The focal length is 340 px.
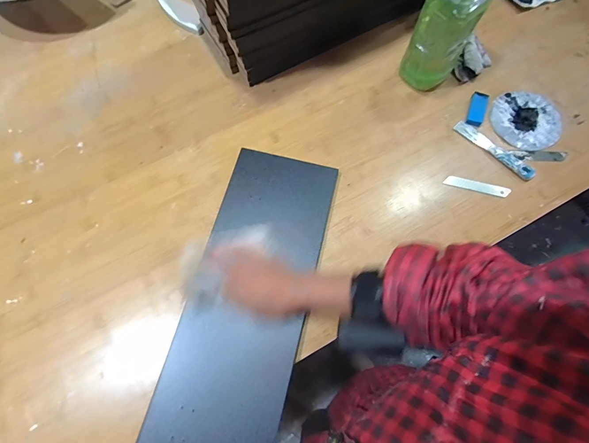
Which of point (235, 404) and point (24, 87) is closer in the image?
point (235, 404)

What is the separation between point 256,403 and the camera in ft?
1.34

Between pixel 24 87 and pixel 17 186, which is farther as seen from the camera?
pixel 24 87

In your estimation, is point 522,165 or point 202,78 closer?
point 522,165

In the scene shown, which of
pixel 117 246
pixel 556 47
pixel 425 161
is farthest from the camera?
pixel 556 47

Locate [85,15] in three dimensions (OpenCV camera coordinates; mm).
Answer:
(-398, -392, 639)

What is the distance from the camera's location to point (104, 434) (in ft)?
1.34

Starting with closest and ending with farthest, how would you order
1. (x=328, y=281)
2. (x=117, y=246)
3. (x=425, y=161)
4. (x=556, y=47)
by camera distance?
1. (x=328, y=281)
2. (x=117, y=246)
3. (x=425, y=161)
4. (x=556, y=47)

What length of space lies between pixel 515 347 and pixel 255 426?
12.03 inches

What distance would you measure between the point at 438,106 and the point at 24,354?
0.71 m

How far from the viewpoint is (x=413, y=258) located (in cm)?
35.8

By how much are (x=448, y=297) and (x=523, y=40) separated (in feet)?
1.85

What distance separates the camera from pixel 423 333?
1.107 feet

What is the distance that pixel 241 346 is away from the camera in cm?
42.7

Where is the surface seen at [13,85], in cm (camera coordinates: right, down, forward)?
(-49.3, -23.8, 58.8)

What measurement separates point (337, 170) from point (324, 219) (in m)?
0.08

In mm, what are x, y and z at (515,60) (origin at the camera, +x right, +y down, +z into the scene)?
(400, -292, 607)

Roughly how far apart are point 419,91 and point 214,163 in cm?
37.3

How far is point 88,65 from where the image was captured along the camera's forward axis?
59.9cm

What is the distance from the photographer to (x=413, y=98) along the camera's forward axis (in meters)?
0.58

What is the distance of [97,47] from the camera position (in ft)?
2.01

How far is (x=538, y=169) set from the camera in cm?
53.2

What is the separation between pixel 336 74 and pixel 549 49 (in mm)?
395
